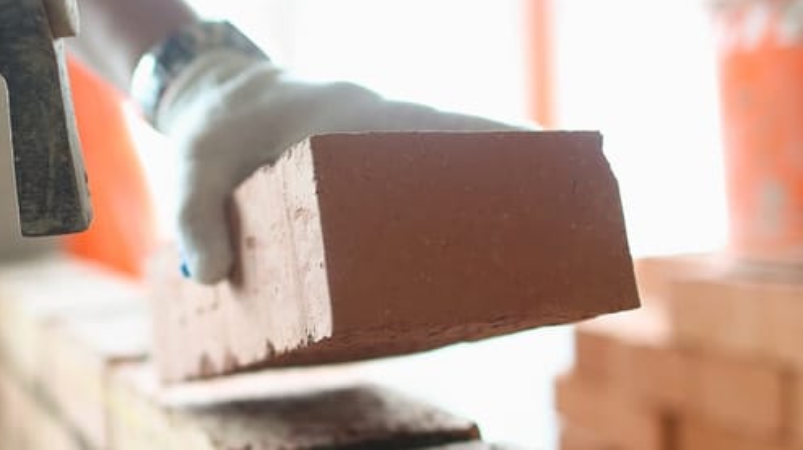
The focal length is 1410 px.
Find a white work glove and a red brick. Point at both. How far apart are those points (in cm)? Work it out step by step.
White work glove: at (257, 134), depth ≈ 69.2 cm
Red brick: at (402, 250), depth ≈ 60.2 cm
Gap in the image plane ≈ 8.1 cm
Depth gap = 69.2 − 60.2 = 9.0 cm
Total distance = √(gap in the image plane² + depth gap²) = √(8.1² + 9.0²) = 12.1 cm
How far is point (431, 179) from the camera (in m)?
0.612
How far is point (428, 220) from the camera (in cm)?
61.0
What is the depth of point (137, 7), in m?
0.782
